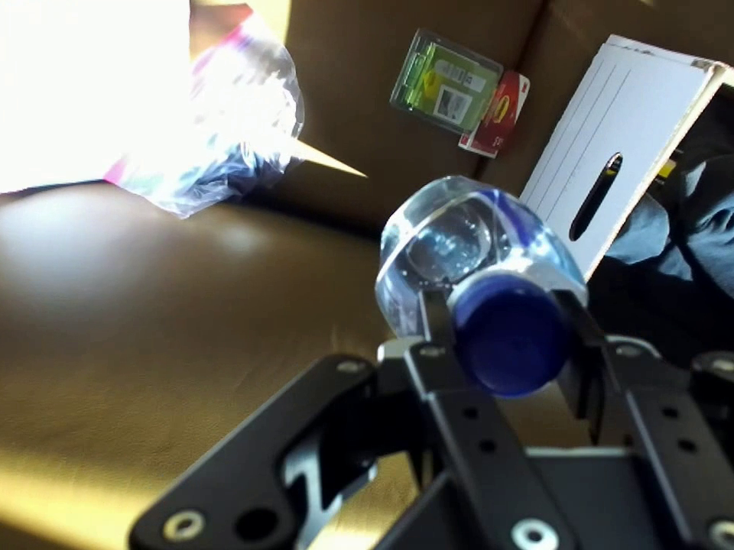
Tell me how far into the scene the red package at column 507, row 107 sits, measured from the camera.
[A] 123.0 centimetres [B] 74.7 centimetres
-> B
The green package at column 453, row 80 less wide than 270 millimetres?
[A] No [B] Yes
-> B
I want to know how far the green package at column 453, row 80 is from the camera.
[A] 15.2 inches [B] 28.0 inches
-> B
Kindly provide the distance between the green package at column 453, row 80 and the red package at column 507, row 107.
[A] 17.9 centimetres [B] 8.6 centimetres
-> B
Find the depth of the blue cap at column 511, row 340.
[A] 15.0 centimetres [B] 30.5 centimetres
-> A
